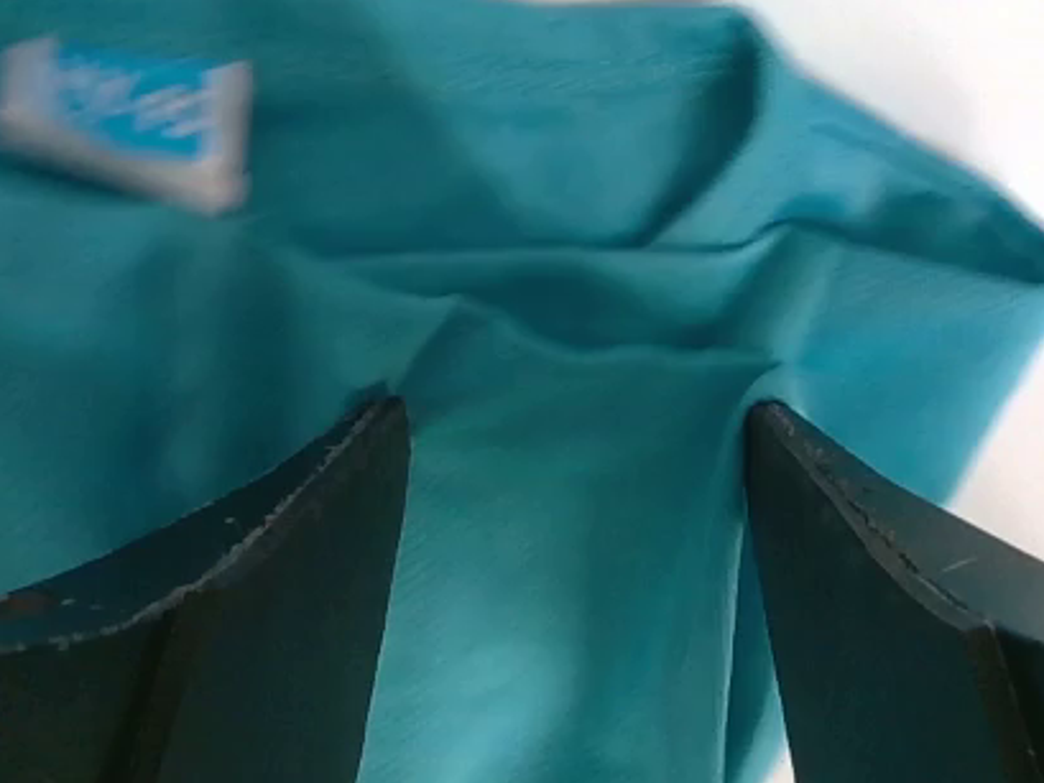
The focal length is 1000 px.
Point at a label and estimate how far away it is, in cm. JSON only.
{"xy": [123, 113], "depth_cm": 12.5}
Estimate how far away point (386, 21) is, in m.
0.13
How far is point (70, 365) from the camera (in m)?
0.13
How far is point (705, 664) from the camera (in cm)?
17.2
